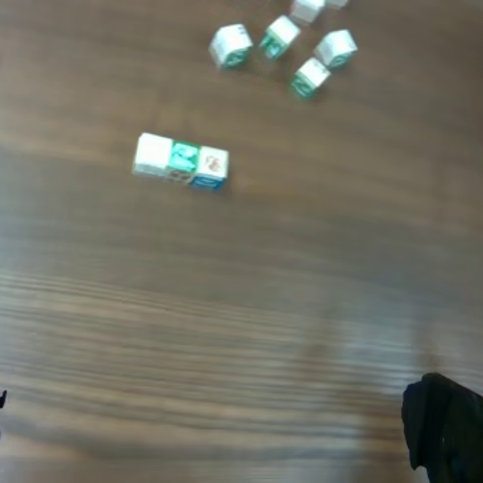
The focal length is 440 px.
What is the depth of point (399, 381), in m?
0.471
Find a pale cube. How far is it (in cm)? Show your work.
Pixel: (230, 44)
Endpoints: (221, 28), (240, 65)
Apparent span = √((240 - 221)² + (65 - 28)²) = 42 px
Real span ≈ 4.6 cm
Depth = focal length · real span / apparent span = 440 · 4.6 / 42 = 48.2 cm
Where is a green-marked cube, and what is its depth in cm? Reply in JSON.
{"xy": [281, 34], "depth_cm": 51.5}
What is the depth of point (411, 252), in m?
0.520
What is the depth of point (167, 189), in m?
0.453
